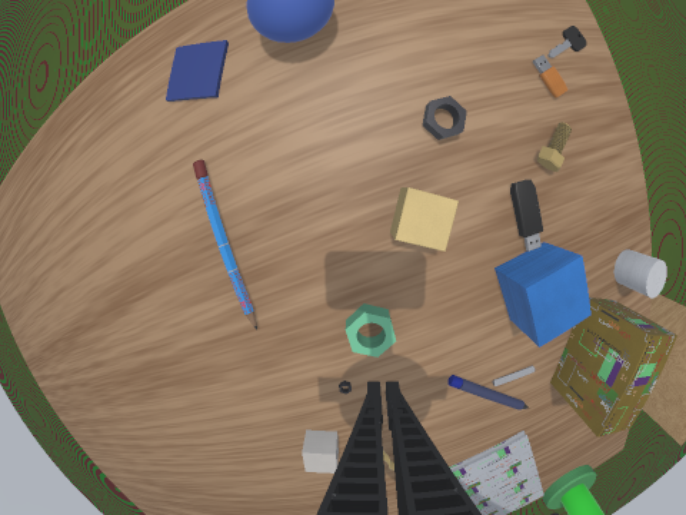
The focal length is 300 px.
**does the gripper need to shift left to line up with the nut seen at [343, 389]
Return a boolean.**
True

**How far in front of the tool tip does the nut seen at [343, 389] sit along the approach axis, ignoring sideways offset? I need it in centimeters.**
7.7

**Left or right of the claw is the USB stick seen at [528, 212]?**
right

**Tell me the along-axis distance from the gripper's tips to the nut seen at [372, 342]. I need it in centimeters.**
7.1

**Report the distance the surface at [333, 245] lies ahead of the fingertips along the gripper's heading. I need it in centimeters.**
8.0

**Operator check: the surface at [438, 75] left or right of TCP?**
right

